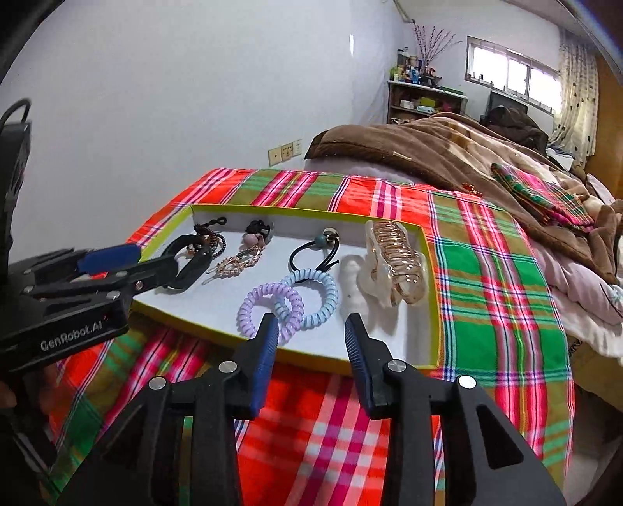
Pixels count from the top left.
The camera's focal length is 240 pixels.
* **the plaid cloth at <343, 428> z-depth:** 13 cm
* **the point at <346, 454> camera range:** 11 cm
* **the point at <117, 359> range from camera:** 15 cm
